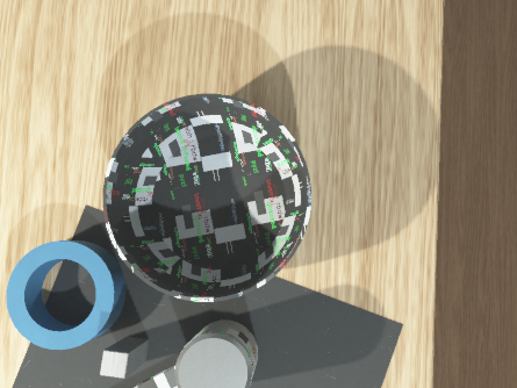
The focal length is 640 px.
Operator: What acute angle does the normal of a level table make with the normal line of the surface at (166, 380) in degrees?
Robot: 1
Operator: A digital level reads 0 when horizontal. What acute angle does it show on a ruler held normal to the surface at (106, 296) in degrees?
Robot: 90
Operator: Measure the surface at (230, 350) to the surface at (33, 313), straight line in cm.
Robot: 23.2
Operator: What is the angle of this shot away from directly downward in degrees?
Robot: 5
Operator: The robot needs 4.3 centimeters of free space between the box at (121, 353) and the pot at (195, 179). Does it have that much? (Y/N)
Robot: Y
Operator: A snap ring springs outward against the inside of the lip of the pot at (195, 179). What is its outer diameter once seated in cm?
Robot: 19.8
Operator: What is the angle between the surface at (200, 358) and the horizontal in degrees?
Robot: 0
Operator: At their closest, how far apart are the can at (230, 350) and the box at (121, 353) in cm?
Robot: 5.0
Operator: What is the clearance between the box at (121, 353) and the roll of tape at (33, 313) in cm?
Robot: 2.1
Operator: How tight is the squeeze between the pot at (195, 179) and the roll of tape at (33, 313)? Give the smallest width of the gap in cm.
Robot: 3.6
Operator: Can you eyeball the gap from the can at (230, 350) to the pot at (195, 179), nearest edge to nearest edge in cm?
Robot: 3.0
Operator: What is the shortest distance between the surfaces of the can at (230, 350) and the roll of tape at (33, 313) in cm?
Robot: 8.9
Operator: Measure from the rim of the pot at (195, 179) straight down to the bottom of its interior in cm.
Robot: 10.1
